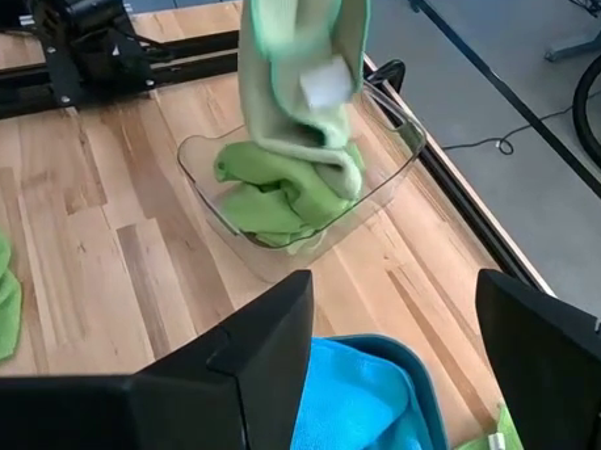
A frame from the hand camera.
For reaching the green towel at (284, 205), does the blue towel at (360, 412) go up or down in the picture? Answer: Up
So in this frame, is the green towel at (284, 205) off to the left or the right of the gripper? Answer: Left
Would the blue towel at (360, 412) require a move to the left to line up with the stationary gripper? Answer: No
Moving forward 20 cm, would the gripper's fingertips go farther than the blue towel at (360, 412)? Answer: Yes
